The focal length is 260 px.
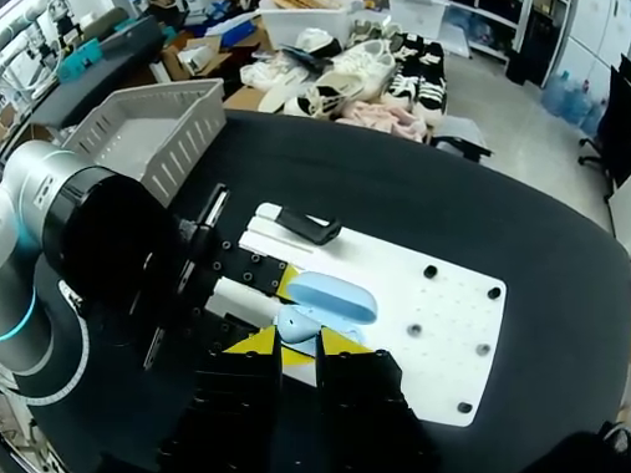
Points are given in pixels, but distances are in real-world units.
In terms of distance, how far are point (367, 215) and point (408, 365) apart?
6.53 inches

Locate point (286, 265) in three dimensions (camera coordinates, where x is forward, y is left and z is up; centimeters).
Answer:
(14.8, 1.6, -1.7)

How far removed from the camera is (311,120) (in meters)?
0.38

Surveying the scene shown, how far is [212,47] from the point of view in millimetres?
1363

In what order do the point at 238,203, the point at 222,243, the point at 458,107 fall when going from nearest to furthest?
1. the point at 222,243
2. the point at 238,203
3. the point at 458,107

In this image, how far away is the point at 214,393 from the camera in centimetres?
6.7

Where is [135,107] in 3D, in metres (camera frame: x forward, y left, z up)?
(0.415, 0.383, 0.276)

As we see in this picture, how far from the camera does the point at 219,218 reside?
0.30 metres

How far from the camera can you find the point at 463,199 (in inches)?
11.55

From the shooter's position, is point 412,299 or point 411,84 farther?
point 411,84

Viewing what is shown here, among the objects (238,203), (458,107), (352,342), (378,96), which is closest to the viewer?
(352,342)

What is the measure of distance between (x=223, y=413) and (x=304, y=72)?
36.19 inches

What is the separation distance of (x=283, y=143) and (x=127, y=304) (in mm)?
295

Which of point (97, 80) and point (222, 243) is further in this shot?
point (97, 80)

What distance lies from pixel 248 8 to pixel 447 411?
12.359 ft

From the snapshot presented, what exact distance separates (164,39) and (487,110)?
84.98 inches

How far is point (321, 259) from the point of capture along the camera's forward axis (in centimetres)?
26.3

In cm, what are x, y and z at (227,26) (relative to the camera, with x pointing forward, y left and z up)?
(147.5, 66.1, 163.6)

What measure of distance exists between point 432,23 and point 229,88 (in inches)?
48.47

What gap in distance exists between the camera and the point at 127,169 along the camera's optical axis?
374 mm

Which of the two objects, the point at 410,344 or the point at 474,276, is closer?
the point at 410,344

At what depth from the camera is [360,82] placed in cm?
69.1

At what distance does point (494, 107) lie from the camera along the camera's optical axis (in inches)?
60.35
